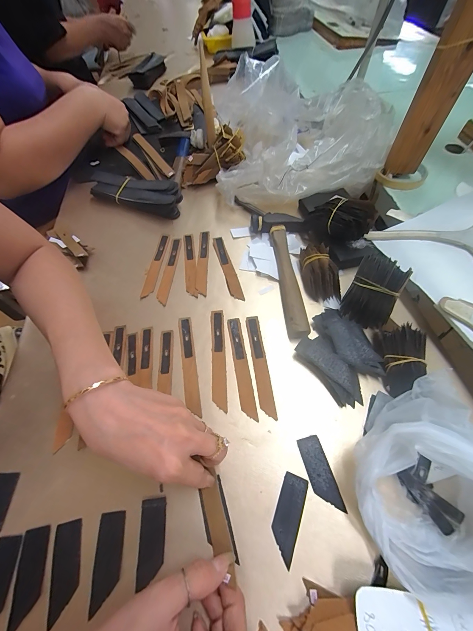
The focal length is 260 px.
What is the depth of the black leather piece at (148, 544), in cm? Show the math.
Opposite edges: (156, 497), (148, 584)
Physical size across the line of sight ≈ 7.7 cm
Size in pixels = sqrt((156 - 148)^2 + (584 - 497)^2) = 87 px
Depth = focal length * physical size / size in pixels = 260 * 7.7 / 87 = 23.0 cm
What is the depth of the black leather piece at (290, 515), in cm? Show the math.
Opposite edges: (304, 478), (285, 565)
Physical size across the line of sight ≈ 8.0 cm
Size in pixels = sqrt((304 - 285)^2 + (565 - 478)^2) = 89 px
Depth = focal length * physical size / size in pixels = 260 * 8.0 / 89 = 23.4 cm
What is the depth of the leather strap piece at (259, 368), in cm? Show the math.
Opposite edges: (251, 317), (270, 417)
Physical size across the line of sight ≈ 12.2 cm
Size in pixels = sqrt((270 - 251)^2 + (417 - 317)^2) = 102 px
Depth = focal length * physical size / size in pixels = 260 * 12.2 / 102 = 31.1 cm
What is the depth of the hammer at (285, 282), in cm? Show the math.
Opposite edges: (280, 213), (290, 340)
Physical size across the line of sight ≈ 18.1 cm
Size in pixels = sqrt((290 - 280)^2 + (340 - 213)^2) = 127 px
Depth = focal length * physical size / size in pixels = 260 * 18.1 / 127 = 37.1 cm
